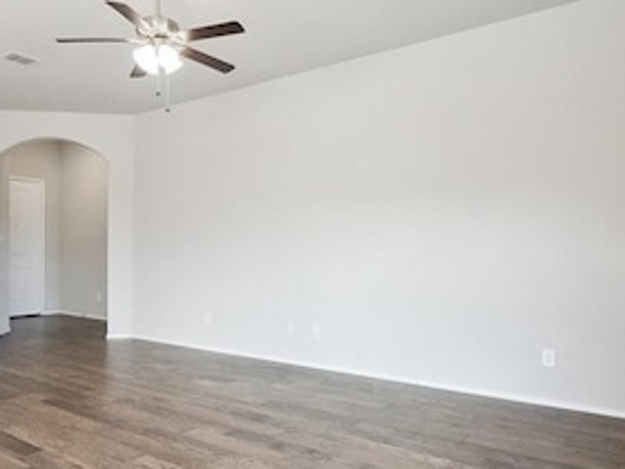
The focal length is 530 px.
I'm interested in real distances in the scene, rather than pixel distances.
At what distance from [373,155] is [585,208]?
1.76 meters

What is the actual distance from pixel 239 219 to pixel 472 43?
280 cm

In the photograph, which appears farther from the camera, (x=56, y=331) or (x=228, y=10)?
(x=56, y=331)

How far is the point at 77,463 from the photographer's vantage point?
2.62m

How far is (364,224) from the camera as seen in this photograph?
4.86 metres

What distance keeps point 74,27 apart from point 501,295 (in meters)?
3.88

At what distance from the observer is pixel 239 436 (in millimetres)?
3117

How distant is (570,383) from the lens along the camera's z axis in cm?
384

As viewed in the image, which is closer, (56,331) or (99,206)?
(56,331)

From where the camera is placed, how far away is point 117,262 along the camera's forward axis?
6643mm

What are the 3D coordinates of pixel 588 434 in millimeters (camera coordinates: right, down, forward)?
(1683, 1258, 3303)

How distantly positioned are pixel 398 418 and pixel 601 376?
1439mm

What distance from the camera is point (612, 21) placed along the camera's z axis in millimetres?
3854

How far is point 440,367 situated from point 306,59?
2.98m

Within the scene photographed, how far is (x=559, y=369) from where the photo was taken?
3888 mm

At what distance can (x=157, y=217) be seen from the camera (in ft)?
21.2

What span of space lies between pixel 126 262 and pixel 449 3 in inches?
188

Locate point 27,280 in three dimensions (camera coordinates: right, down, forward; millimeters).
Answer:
(-4851, 817, 8508)

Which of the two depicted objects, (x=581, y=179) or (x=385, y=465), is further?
(x=581, y=179)

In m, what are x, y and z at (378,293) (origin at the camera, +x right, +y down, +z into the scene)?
(0.56, 0.56, 4.76)

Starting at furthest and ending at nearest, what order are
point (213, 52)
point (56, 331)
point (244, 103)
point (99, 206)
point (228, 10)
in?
point (99, 206)
point (56, 331)
point (244, 103)
point (213, 52)
point (228, 10)

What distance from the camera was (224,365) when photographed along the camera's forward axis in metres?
5.12

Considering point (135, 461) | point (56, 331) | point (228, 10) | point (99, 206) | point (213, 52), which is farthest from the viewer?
point (99, 206)
